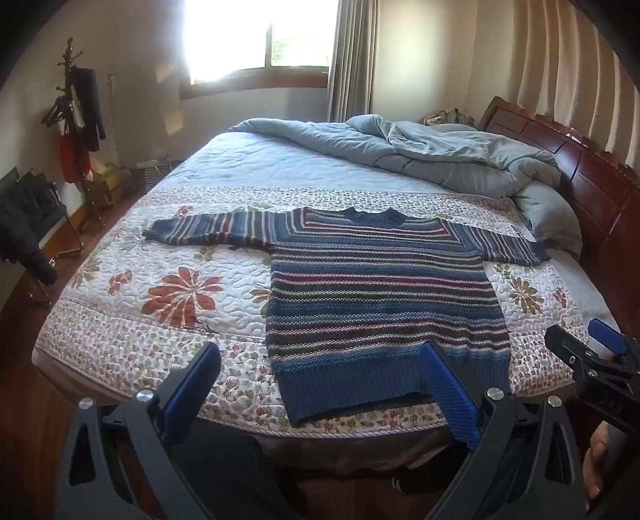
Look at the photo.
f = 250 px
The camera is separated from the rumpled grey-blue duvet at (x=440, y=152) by 885 mm.
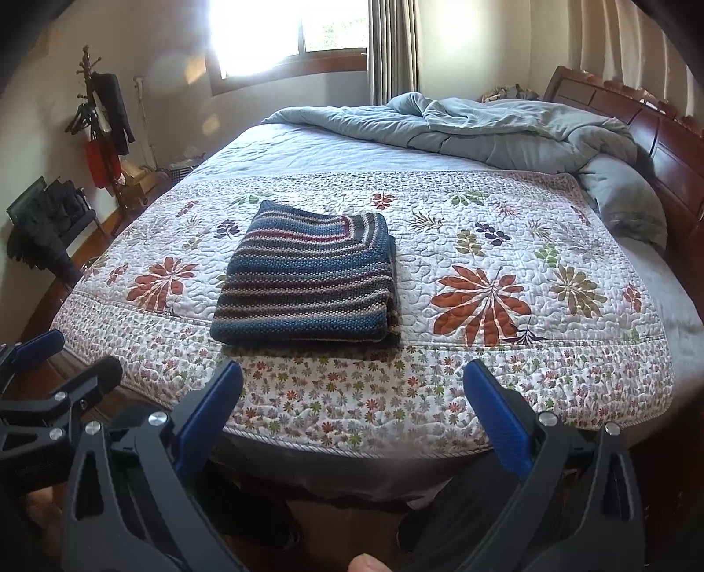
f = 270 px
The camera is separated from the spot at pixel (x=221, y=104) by 1771 mm.
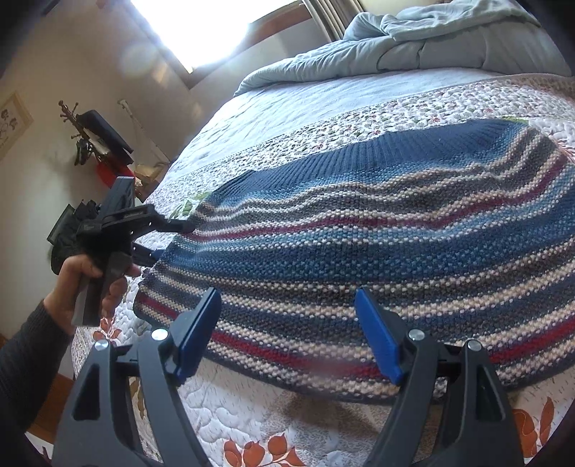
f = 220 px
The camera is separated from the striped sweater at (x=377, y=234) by 153 mm.
